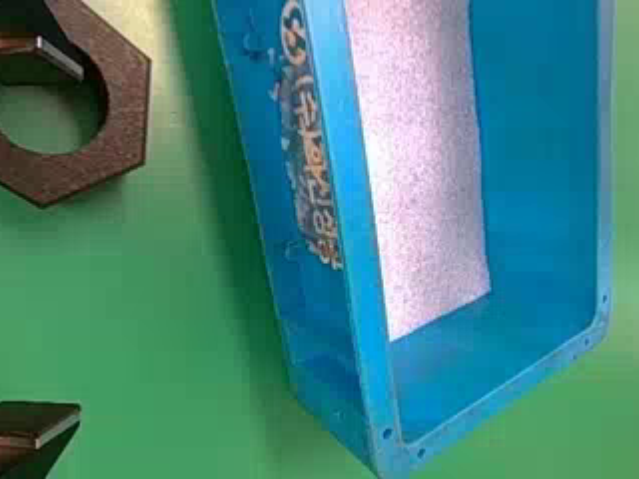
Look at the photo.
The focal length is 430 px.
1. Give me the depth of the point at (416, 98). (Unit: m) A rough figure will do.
Depth: 0.34 m.
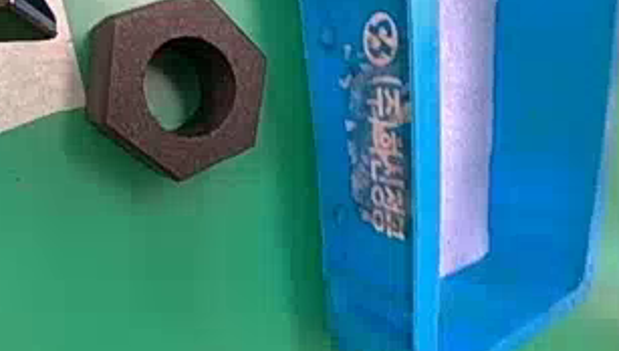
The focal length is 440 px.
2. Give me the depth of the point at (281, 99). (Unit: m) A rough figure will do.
Depth: 0.32 m.
